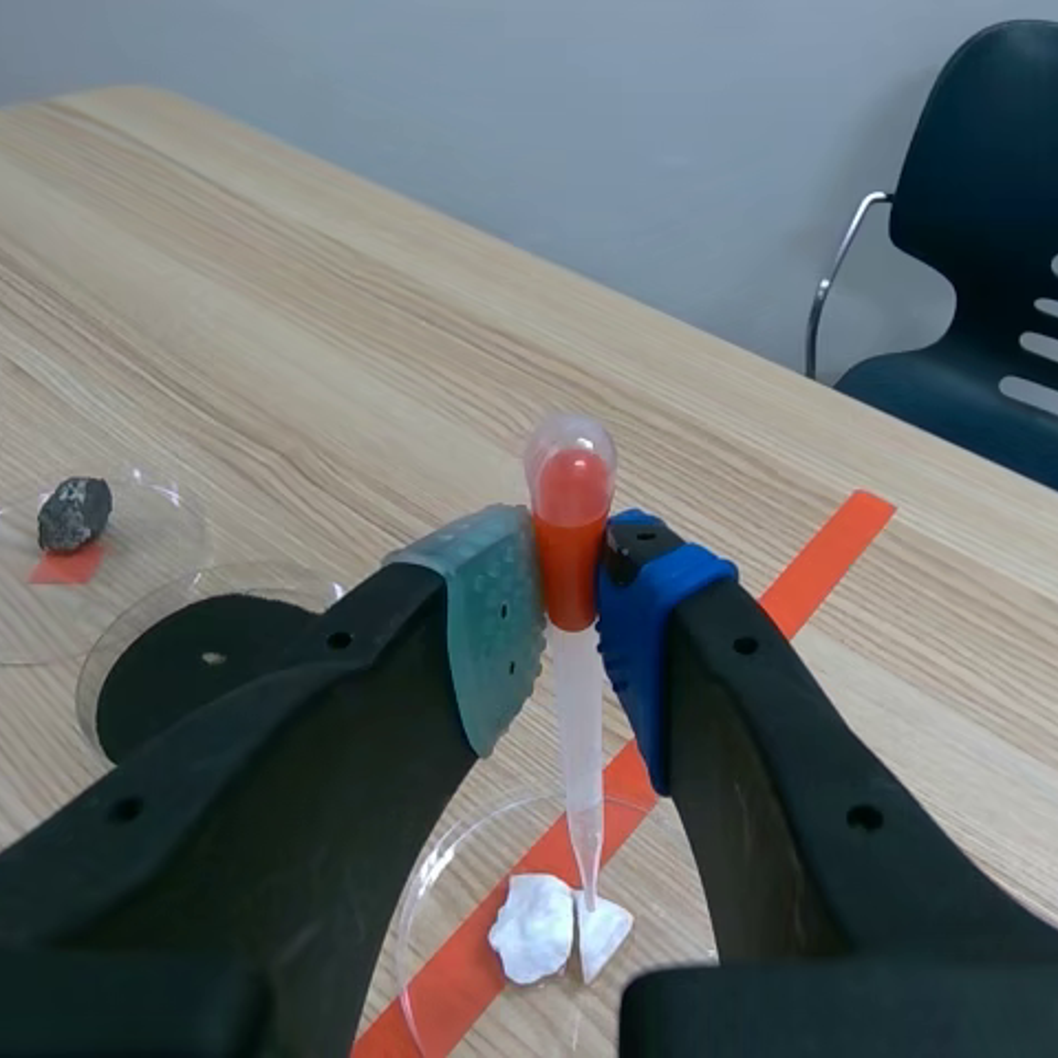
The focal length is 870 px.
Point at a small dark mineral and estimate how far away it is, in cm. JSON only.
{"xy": [76, 512], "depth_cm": 30.9}
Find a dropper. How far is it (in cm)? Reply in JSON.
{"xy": [571, 457], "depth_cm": 10.8}
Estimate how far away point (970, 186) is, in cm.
83.2
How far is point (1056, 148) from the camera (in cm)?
79.3
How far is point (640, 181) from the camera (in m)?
0.96
